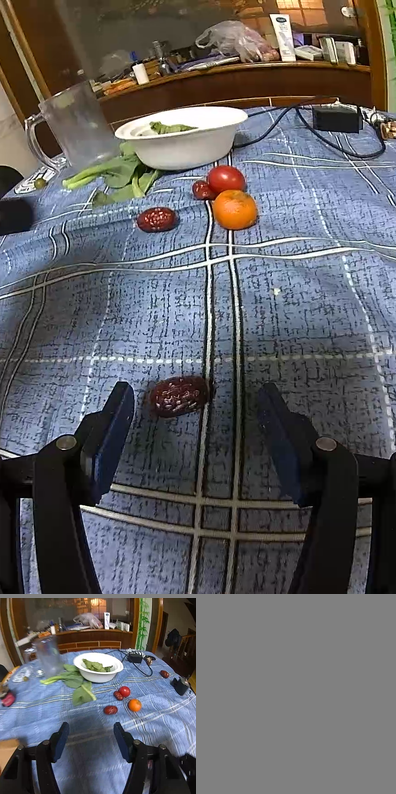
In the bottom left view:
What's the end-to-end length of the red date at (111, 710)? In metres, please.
Probably 0.034 metres.

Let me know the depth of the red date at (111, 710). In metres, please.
It's about 0.204 metres away.

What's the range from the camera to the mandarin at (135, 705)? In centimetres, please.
I'd say 20.2 centimetres.

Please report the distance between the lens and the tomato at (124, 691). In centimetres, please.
Roughly 23.0 centimetres from the viewpoint.

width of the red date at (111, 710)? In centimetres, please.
Roughly 2.1 centimetres.

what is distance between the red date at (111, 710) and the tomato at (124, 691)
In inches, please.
Somewhere around 2.6 inches.

